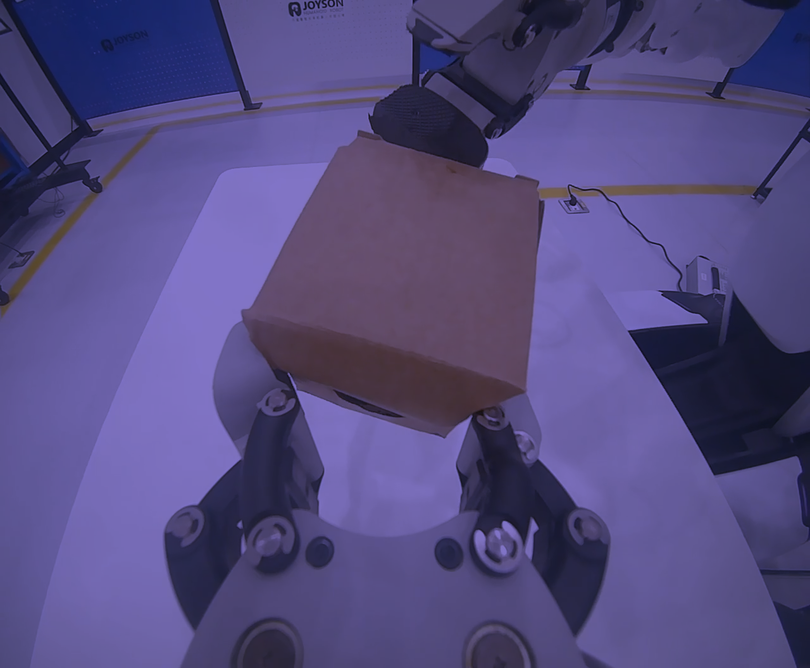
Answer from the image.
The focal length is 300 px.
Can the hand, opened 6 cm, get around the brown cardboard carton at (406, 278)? No
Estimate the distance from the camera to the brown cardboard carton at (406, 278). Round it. 9 cm
